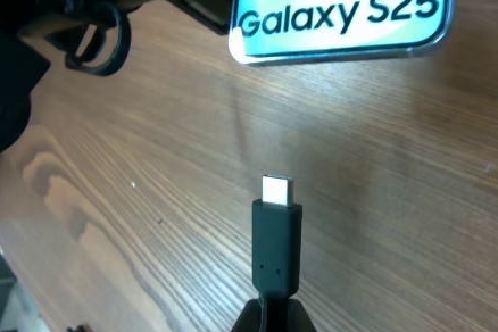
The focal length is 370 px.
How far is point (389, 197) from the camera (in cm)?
26.3
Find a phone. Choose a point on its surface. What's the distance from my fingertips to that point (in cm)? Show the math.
Where the fingertips would meet: pixel (274, 317), depth ≈ 9.5 cm
Phone: pixel (303, 18), depth ≈ 11.3 cm
Forward = object depth - fingertip depth = 11.3 - 9.5 = 1.8 cm
Right of the fingertips ≈ 0.9 cm
Down from the fingertips ≈ -8.5 cm
Straight-line distance = sqrt(forward^2 + right^2 + down^2) = sqrt(1.8^2 + 0.9^2 + (-8.5)^2) = 8.7 cm
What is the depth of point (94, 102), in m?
0.500
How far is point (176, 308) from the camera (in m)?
0.373
